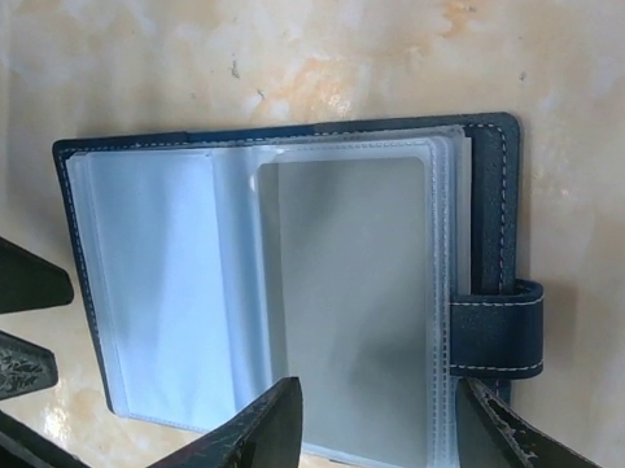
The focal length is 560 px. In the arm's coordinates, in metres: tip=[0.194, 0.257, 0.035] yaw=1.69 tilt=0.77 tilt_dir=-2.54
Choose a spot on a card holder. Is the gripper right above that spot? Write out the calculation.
Card holder: pixel (294, 249)
Spot straight below the gripper: (397, 374)
Offset right in the picture: about -0.033 m
Offset up in the picture: about 0.034 m
Picture right, in the arm's axes = (cos(yaw), sin(yaw)) = (cos(1.69), sin(1.69)) = (-0.119, 0.993)
Picture up, in the arm's axes = (-sin(yaw), cos(yaw)) = (-0.993, -0.119)
Move = offset right * picture right + offset up * picture up = -0.033 * (-0.119, 0.993) + 0.034 * (-0.993, -0.119) = (-0.030, -0.037) m
New position = tip + move = (0.194, 0.257) + (-0.030, -0.037) = (0.164, 0.220) m
Length of the move = sqrt((-0.030)^2 + (-0.037)^2) = 0.048 m
Lined up (within 0.02 m)? 0.048 >= 0.02, so no
